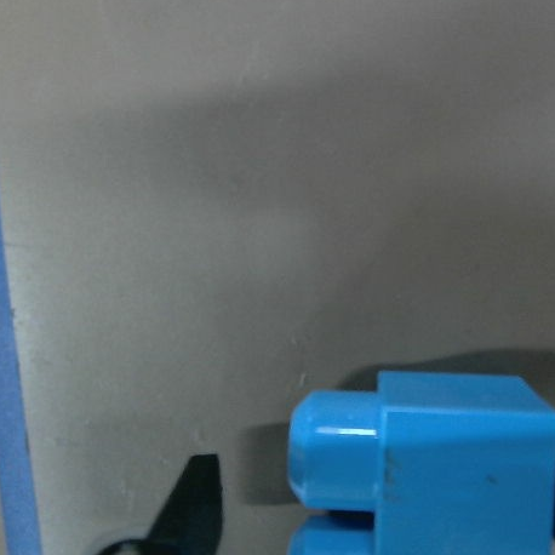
Which way, and how far, should the hand shift sideways to be centered on the blue block at column 445, row 455 (cm)?

0.9 cm right

To point my fingers straight at the blue block at column 445, row 455, up or down in my image?

up

